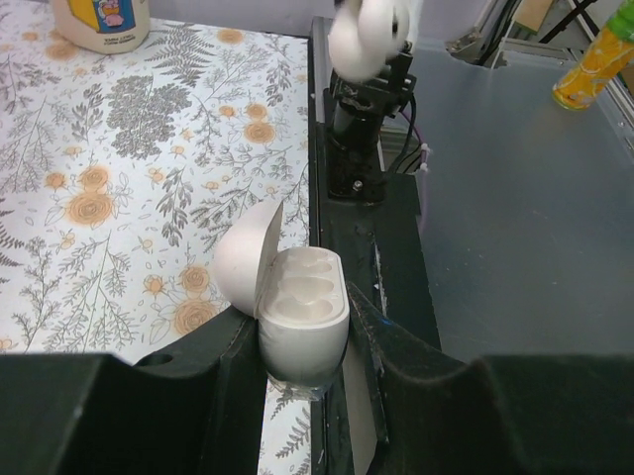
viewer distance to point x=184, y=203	43.0 cm
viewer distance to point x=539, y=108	63.4 cm
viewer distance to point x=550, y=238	48.6 cm
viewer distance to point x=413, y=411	5.0 cm
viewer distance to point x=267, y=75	57.1 cm
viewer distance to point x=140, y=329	35.1 cm
